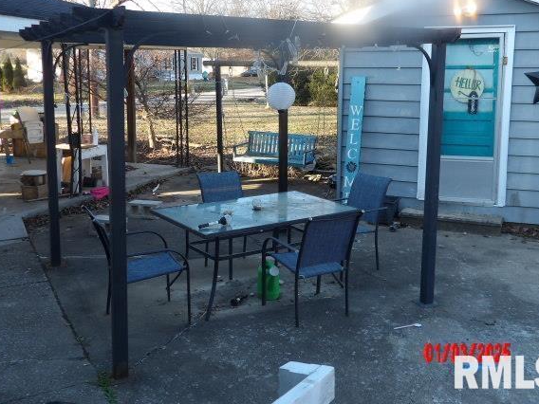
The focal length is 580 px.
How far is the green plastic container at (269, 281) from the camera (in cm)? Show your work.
Endpoints: (268, 256), (268, 300)
Actual span ~ 36.2 cm
Span in the image = 300 - 256 = 44 px
Depth = focal length * actual span / span in the image = 580 * 36.2 / 44 = 477.2 cm
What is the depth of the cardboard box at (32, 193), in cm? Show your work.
Endpoints: (21, 192), (47, 192)
Actual span ~ 35.8 cm
Span in the image = 47 - 21 = 26 px
Depth = focal length * actual span / span in the image = 580 * 35.8 / 26 = 798.6 cm
